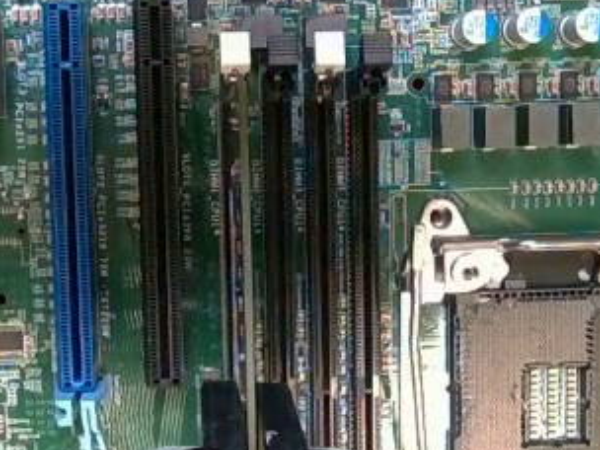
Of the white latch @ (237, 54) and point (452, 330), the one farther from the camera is point (452, 330).
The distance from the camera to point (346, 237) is 19 centimeters.
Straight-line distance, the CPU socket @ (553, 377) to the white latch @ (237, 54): 11 centimeters.
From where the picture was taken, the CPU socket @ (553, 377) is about 20 centimeters away.
